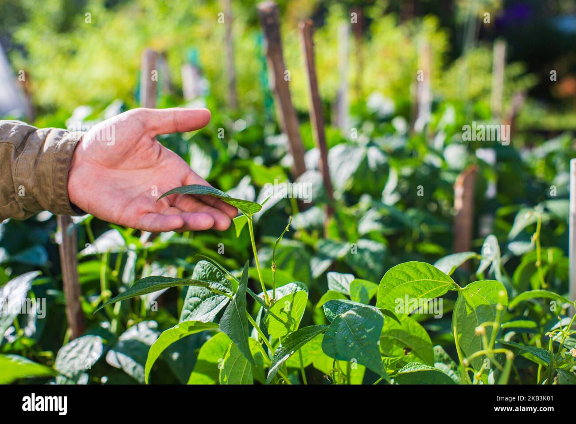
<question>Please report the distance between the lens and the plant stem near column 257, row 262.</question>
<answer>0.798 m</answer>
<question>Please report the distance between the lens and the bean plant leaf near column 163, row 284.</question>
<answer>0.771 m</answer>
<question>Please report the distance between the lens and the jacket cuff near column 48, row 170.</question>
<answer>0.911 m</answer>
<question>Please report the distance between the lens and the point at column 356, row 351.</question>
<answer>0.726 m</answer>
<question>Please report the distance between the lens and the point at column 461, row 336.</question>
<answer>0.800 m</answer>
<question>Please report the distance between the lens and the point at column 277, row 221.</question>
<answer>1.299 m</answer>
